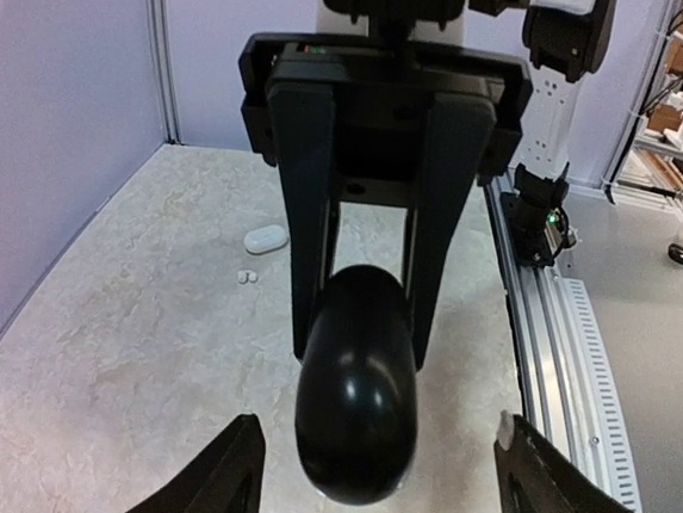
Query: Which way and how far, horizontally and vertically, to line the fingers up with the case at (358, 390) in inches?
Result: left 0.2 inches, then up 1.0 inches
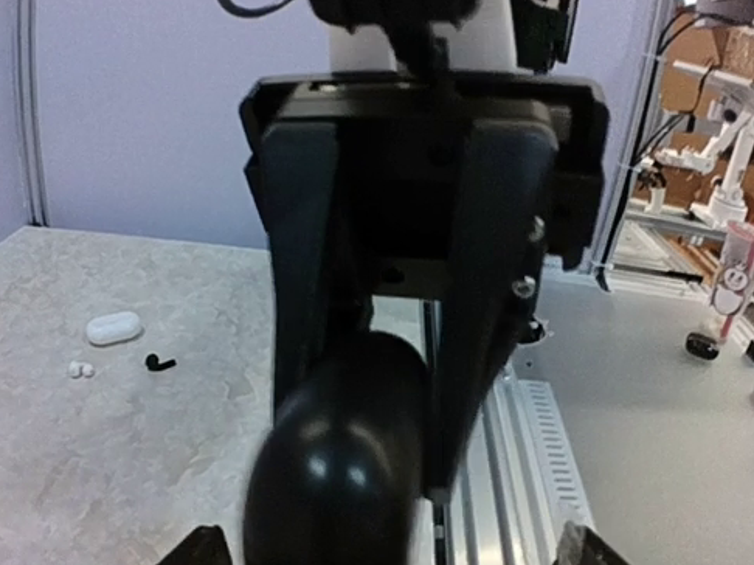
Query: Which way and how far, horizontally and vertically, to line the fingers up with the glossy black charging case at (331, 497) in inches?
Result: left 0.3 inches, then up 1.5 inches
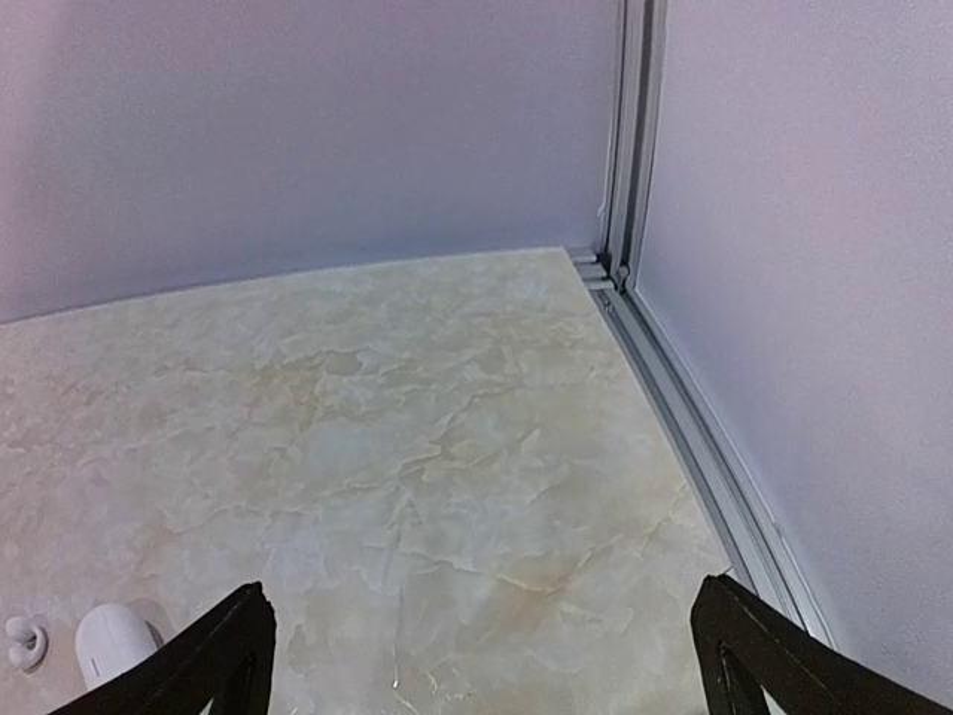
Query: Which way and how far, horizontally and vertically, to line the fingers up with the white case at (116, 641) in inches?
Result: left 6.3 inches, then down 3.7 inches
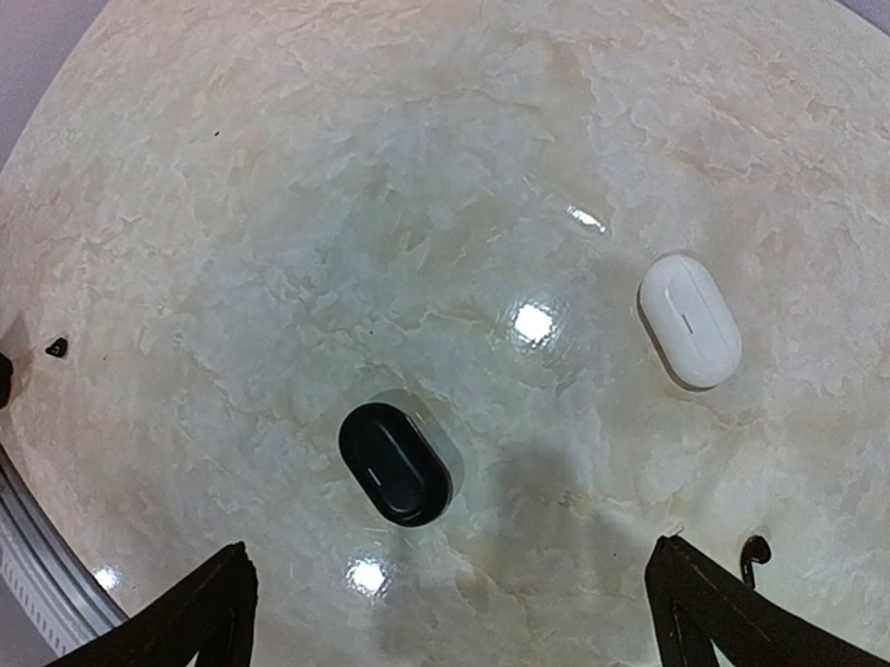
Query: Which way and how far, horizontally and vertically, to line the fingers up with the closed white case at (689, 320) in inches?
Result: right 4.5 inches, then up 0.2 inches
